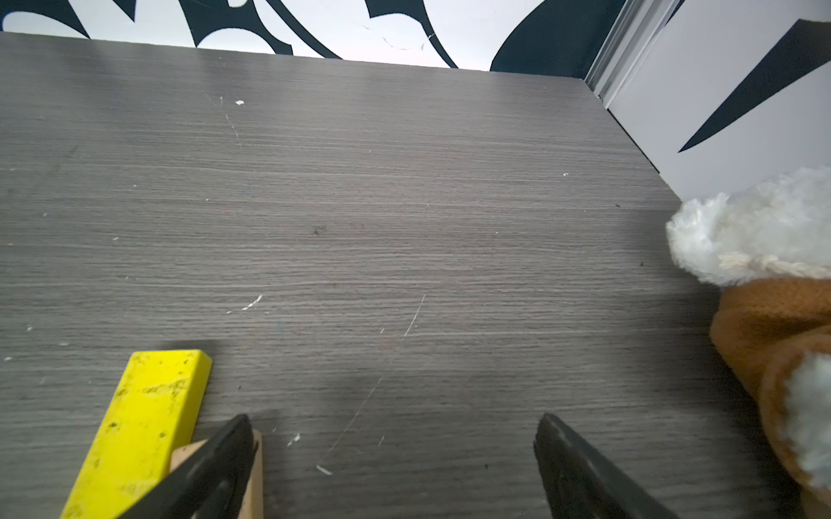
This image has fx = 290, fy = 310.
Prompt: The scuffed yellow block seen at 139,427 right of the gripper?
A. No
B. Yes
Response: A. No

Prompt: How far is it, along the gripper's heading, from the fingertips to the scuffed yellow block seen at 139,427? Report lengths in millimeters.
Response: 13 millimeters.

